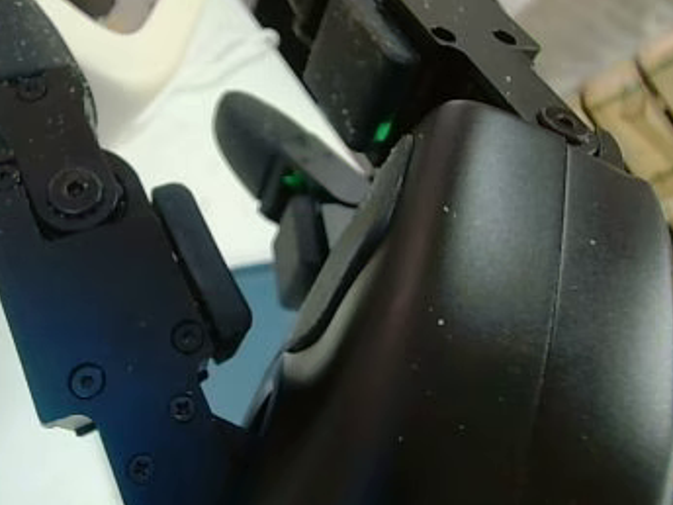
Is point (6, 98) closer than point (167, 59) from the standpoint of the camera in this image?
Yes

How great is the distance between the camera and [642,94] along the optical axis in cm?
296.8

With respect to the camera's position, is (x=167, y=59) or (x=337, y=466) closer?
(x=337, y=466)

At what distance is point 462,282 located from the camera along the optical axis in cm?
6.4

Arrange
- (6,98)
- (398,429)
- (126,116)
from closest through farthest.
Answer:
(398,429), (6,98), (126,116)

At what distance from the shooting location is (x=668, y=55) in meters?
2.897

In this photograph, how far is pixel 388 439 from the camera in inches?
2.21

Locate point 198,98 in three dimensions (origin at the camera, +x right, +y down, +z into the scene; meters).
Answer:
(-0.118, -0.132, 0.492)

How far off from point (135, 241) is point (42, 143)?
20 mm

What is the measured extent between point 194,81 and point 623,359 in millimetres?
485

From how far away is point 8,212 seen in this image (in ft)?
0.238

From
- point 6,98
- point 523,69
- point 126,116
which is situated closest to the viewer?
point 6,98

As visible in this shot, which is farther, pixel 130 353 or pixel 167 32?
pixel 167 32

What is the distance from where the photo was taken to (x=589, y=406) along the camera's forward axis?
0.206 feet

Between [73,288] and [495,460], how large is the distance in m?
0.052

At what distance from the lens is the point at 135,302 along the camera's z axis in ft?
0.238

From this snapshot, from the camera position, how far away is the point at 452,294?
0.063 metres

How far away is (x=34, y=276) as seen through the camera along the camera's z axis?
0.071 metres

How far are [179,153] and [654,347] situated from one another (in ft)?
1.353

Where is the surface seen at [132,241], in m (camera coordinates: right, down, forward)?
(-0.027, -0.001, 0.075)

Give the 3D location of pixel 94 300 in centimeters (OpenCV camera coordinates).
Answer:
(-3.1, 0.6, 7.2)

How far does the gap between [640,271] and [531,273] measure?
1.5 centimetres
